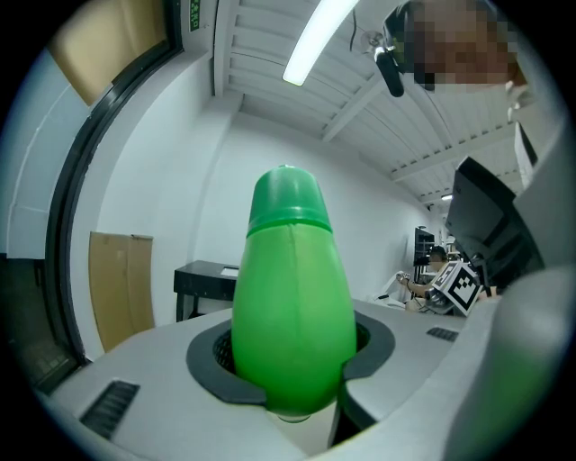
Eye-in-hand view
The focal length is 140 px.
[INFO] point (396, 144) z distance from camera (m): 1.6
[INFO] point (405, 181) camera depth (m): 2.5
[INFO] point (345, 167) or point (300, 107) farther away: point (345, 167)
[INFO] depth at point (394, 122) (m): 1.3
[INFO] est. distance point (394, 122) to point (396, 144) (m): 0.5
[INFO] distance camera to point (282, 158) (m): 1.5
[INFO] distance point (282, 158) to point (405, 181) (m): 2.9
